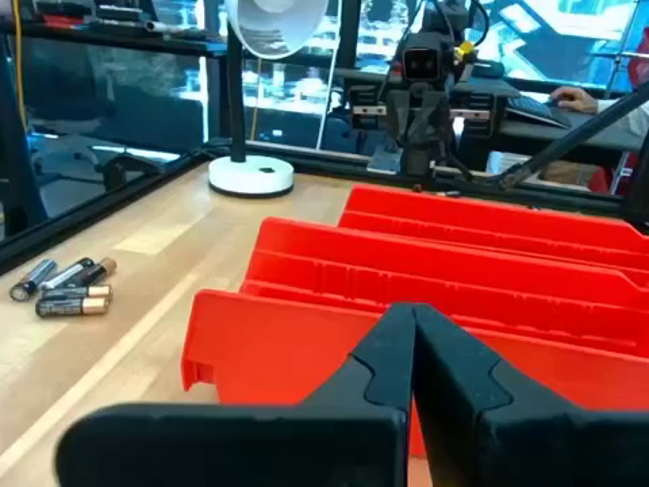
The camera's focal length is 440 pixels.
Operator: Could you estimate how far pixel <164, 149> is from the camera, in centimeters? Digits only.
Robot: 354.4
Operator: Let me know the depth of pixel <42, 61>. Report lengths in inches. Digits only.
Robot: 127.2
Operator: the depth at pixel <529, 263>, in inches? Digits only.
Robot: 11.2
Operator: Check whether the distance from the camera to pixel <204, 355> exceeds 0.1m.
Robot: Yes.
